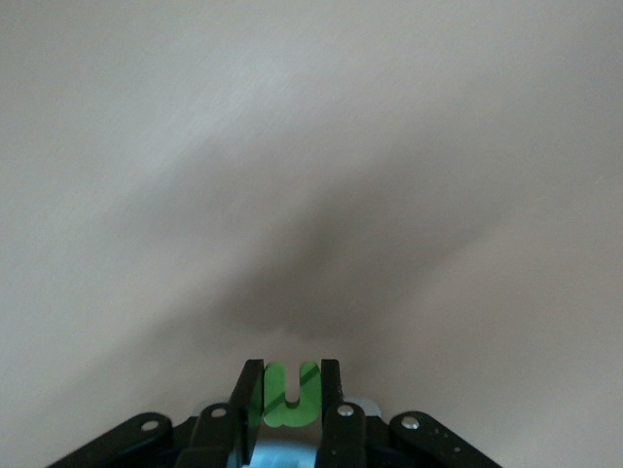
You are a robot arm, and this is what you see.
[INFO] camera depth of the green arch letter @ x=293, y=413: 0.141 m.
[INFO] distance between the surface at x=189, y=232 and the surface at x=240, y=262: 0.031 m.
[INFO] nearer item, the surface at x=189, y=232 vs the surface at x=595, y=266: The surface at x=189, y=232.
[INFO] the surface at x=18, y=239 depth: 0.185 m.
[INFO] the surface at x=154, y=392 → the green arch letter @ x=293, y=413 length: 0.111 m.
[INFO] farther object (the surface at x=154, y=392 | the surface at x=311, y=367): The surface at x=154, y=392.
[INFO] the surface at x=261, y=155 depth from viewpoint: 0.194 m.
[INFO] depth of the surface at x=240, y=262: 0.204 m.
